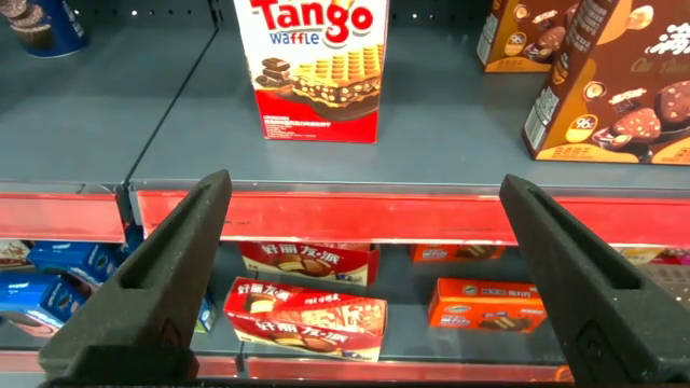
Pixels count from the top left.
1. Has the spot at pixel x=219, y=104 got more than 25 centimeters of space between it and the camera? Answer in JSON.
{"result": true}
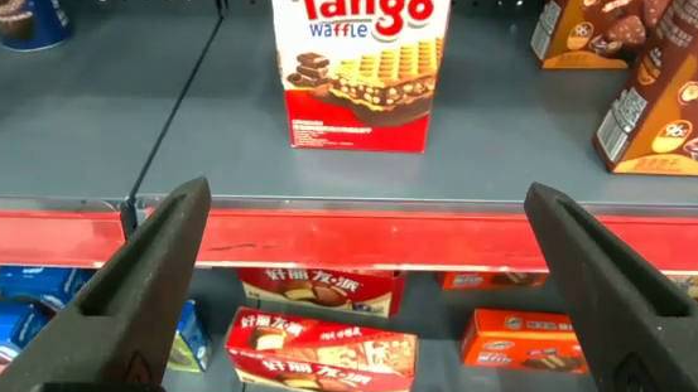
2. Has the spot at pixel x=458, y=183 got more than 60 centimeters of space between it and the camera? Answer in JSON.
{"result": false}
